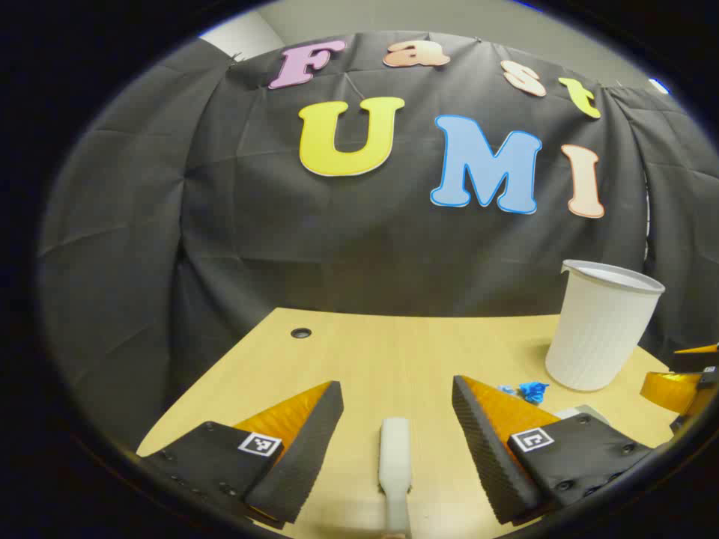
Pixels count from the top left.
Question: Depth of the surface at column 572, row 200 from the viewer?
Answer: 52.4 centimetres

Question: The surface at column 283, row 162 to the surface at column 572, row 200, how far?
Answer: 94.7 centimetres

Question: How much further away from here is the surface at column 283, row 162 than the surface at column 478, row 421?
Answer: 57.1 centimetres

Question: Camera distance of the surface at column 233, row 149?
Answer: 64.6 centimetres

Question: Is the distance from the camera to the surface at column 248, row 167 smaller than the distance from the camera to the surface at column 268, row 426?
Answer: no

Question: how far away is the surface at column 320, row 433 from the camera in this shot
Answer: 9.3 centimetres

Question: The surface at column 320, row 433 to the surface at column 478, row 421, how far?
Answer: 7.6 centimetres

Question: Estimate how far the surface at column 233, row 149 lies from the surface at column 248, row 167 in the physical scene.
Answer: 11.8 centimetres

